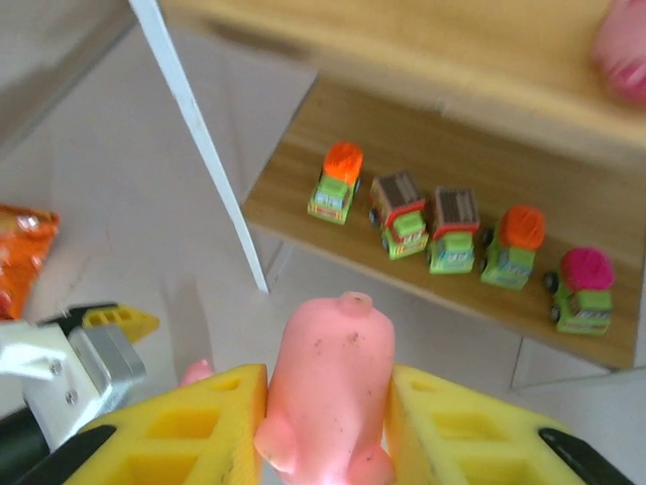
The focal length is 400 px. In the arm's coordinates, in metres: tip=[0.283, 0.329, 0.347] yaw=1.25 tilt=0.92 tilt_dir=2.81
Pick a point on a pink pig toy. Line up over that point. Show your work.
Pink pig toy: pixel (620, 47)
Going straight down, the gripper lands at: (326, 384)
Error right in the picture ≈ 0.086 m
Error up in the picture ≈ 0.092 m
Picture right, in the arm's axes = (cos(yaw), sin(yaw)) = (cos(1.25), sin(1.25)) = (0.315, 0.949)
Picture up, in the arm's axes = (-sin(yaw), cos(yaw)) = (-0.949, 0.315)
Move = error right * picture right + error up * picture up = 0.086 * (0.315, 0.949) + 0.092 * (-0.949, 0.315) = (-0.060, 0.111) m
Goal = tip + move = (0.283, 0.329) + (-0.060, 0.111) = (0.223, 0.440) m
Distance to move = sqrt((-0.060)^2 + 0.111^2) = 0.126 m
Lined up already (within 0.02 m)? 0.126 >= 0.02, so no
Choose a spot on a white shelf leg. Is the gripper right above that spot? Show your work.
White shelf leg: pixel (180, 83)
Going straight down, the gripper lands at: (326, 384)
Error right in the picture ≈ -0.065 m
Error up in the picture ≈ 0.128 m
Picture right, in the arm's axes = (cos(yaw), sin(yaw)) = (cos(1.25), sin(1.25)) = (0.315, 0.949)
Picture up, in the arm's axes = (-sin(yaw), cos(yaw)) = (-0.949, 0.315)
Move = error right * picture right + error up * picture up = -0.065 * (0.315, 0.949) + 0.128 * (-0.949, 0.315) = (-0.142, -0.021) m
Goal = tip + move = (0.283, 0.329) + (-0.142, -0.021) = (0.141, 0.308) m
Distance to move = sqrt((-0.142)^2 + (-0.021)^2) = 0.144 m
Lined up (within 0.02 m)? 0.144 >= 0.02, so no
